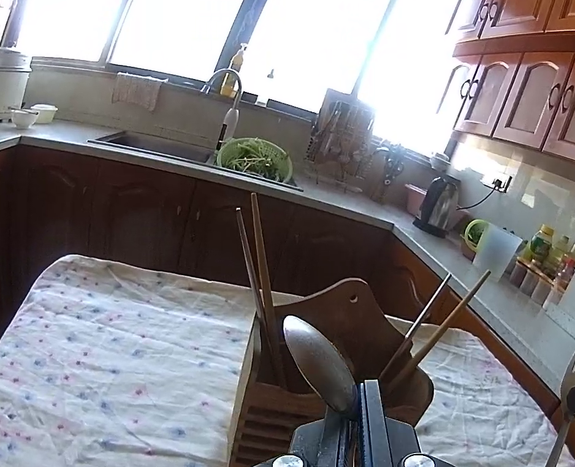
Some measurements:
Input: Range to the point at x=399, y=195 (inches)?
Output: 68.6 inches
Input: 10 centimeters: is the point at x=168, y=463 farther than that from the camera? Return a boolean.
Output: true
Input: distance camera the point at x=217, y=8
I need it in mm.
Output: 1678 millimeters
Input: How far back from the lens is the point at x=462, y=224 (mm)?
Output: 1696 millimeters
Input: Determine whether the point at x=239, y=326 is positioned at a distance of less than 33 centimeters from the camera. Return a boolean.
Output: false
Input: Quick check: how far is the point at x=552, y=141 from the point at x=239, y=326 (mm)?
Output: 1110 millimeters
